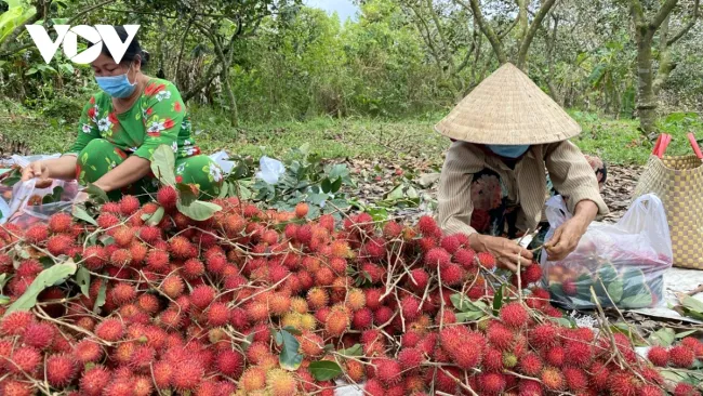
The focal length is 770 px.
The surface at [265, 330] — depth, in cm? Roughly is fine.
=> 165 centimetres
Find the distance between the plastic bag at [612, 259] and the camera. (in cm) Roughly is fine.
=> 220 centimetres
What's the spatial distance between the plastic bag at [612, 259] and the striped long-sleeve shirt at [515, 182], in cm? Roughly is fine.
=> 36 centimetres
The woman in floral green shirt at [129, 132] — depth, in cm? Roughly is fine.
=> 265 centimetres
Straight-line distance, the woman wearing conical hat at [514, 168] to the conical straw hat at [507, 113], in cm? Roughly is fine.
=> 25 centimetres
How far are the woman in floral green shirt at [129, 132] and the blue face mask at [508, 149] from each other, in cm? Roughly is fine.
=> 129 centimetres
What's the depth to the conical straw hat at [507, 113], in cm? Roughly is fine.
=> 212 centimetres
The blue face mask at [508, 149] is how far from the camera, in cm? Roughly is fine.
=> 220 centimetres
